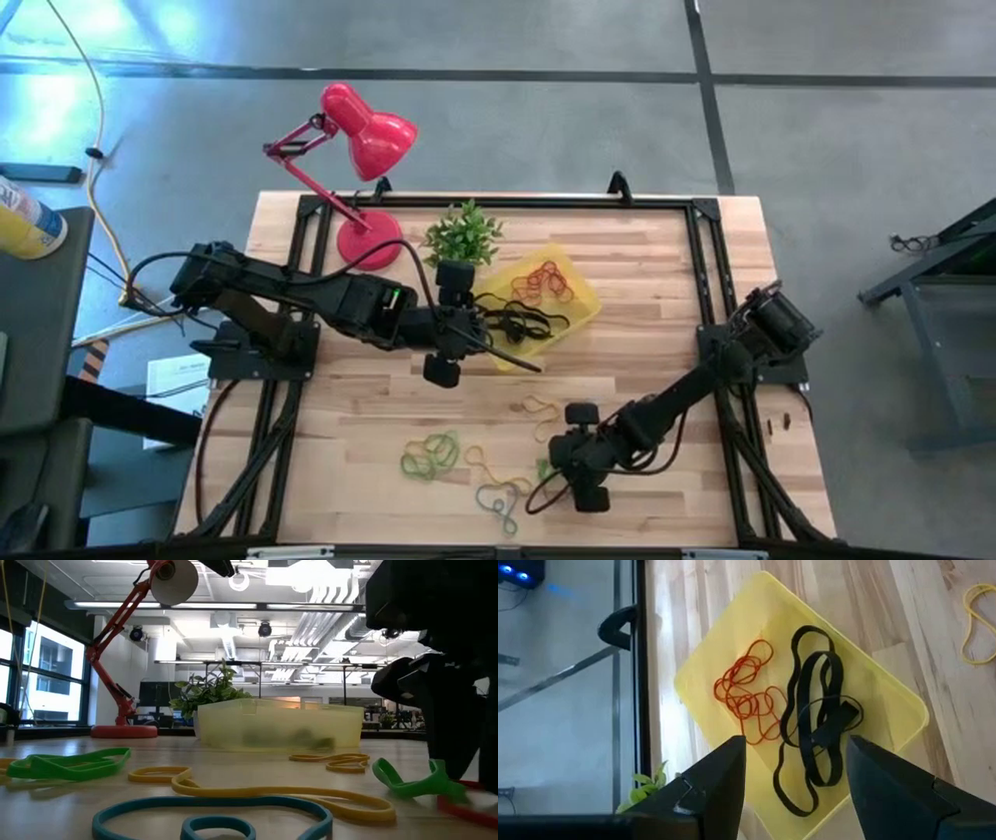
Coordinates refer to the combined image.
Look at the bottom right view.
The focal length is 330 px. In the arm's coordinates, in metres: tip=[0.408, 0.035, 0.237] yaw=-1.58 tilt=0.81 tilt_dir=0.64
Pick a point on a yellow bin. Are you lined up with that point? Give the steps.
Yellow bin: pixel (889, 703)
Spot straight below the gripper: (923, 772)
Gap right in the image ≈ -0.024 m
Gap up in the image ≈ 0.070 m
Image right, in the arm's axes = (cos(yaw), sin(yaw)) = (cos(-1.58), sin(-1.58)) = (-0.009, -1.000)
Image up, in the arm's axes = (-sin(yaw), cos(yaw)) = (1.000, -0.009)
Move = gap right · image right + gap up · image up = -0.024 · (-0.009, -1.000) + 0.070 · (1.000, -0.009) = (0.070, 0.023) m
Goal = tip + move = (0.408, 0.035) + (0.070, 0.023) = (0.478, 0.058) m
Distance to move = √(0.070² + 0.023²) = 0.074 m
Lined up (within 0.02 m)? 0.074 ≥ 0.02, so no
